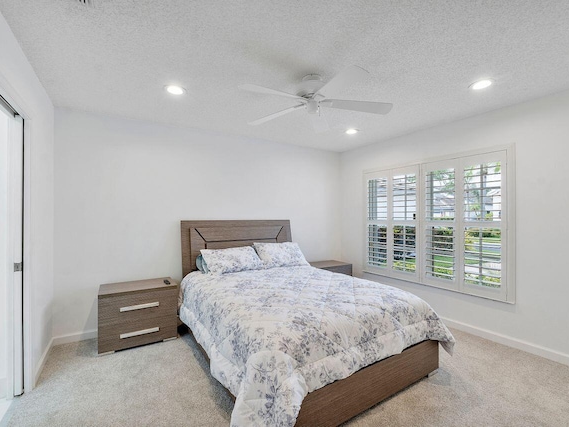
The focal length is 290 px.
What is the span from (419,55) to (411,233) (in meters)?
2.41

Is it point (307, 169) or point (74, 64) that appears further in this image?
point (307, 169)

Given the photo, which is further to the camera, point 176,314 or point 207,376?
point 176,314

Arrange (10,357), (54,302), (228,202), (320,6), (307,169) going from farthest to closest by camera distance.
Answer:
(307,169) → (228,202) → (54,302) → (10,357) → (320,6)

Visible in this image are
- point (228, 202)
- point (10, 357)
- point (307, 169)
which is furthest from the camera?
point (307, 169)

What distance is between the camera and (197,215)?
3784mm

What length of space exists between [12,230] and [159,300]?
1.37 m

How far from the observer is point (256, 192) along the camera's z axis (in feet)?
13.9

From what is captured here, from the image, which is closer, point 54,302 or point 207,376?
point 207,376

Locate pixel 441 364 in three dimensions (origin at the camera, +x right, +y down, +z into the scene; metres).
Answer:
(1.40, 1.35, 2.54)

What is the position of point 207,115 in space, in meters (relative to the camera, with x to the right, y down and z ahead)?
(-0.87, -1.11, 3.25)

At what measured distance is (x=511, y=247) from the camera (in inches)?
115

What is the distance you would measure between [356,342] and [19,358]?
2.46 m

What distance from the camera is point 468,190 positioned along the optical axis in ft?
10.6

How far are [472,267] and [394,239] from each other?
1.07 metres

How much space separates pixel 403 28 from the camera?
5.79ft

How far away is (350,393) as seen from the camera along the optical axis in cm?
182

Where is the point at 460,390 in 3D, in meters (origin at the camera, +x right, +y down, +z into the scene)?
(1.33, 1.34, 2.16)

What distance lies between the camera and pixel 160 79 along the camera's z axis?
95.3 inches

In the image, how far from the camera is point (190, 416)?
1.91 meters

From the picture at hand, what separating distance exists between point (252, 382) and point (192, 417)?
715mm

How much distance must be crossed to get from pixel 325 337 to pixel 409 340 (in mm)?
797

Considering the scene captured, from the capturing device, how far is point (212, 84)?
8.20ft
